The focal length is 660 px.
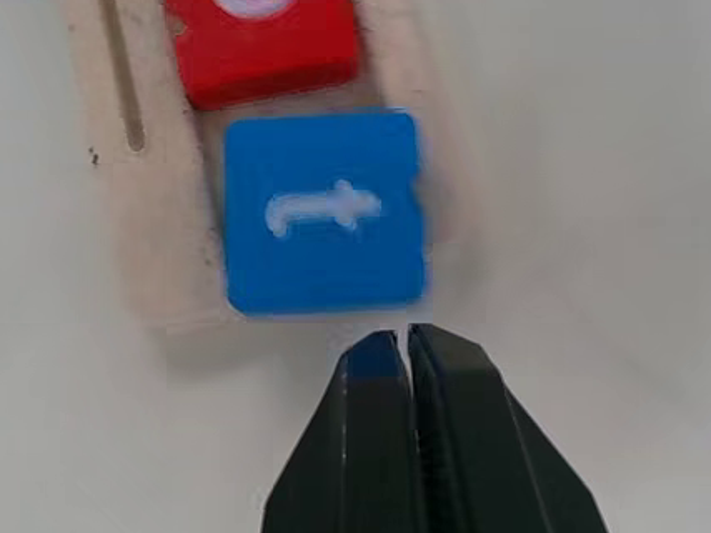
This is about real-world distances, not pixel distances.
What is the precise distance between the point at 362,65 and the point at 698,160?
0.069 m

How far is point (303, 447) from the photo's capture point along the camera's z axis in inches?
2.76

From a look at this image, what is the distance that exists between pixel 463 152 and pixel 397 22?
28 mm

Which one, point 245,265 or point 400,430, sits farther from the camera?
point 245,265

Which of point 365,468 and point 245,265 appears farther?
point 245,265

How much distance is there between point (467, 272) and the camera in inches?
4.78

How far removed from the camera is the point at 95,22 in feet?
0.407

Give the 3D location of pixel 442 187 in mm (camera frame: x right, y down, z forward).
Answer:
(16, -14, 122)

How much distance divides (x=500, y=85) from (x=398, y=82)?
0.020 metres

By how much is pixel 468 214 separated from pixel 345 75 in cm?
3.4

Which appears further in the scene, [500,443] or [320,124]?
[320,124]

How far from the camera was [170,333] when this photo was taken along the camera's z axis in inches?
4.63

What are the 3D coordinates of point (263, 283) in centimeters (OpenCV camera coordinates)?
(-1.4, 0.3, 10.4)

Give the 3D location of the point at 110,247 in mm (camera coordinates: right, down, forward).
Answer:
(-44, -3, 120)

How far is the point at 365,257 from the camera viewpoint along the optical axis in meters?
0.104

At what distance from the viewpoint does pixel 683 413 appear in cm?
11.8

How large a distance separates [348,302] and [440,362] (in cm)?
2.7

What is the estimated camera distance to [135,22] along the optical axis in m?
0.122

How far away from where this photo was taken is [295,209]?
10.6 cm

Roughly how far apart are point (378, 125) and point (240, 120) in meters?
0.023

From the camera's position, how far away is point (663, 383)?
119 millimetres
